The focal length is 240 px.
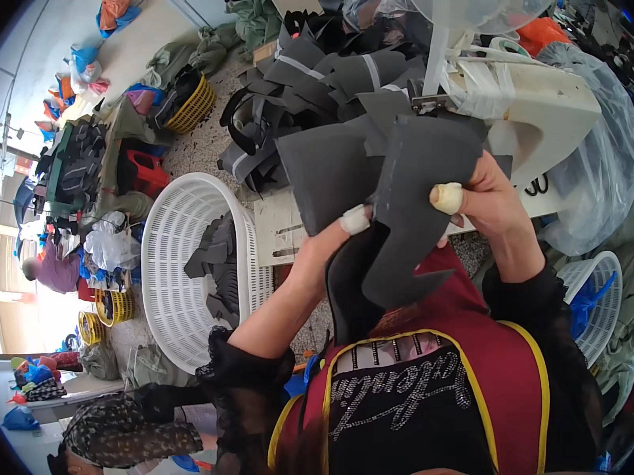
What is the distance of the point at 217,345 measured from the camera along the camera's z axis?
0.30 meters

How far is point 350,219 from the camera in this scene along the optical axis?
0.667 ft

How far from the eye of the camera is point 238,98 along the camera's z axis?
461mm

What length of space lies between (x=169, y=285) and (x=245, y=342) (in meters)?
0.64

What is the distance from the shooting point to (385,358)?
21.2 cm

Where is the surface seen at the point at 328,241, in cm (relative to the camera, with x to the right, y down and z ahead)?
(0.9, 0.4, 20.6)

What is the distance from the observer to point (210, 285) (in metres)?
0.89

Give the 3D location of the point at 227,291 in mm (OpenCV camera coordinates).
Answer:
(-327, 195, 834)

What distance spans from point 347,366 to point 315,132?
0.23 meters

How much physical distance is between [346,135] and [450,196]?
0.10 meters

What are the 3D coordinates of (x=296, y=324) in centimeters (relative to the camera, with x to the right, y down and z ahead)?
(-2.5, 10.1, 27.2)

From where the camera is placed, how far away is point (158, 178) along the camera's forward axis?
1.65 m

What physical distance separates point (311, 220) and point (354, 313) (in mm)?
107

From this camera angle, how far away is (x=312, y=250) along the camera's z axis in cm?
21.0

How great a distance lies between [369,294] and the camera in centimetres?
21.1

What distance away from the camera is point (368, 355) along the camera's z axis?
0.725 ft

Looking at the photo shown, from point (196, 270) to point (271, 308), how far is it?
697mm

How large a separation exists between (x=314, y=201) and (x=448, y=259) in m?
0.49
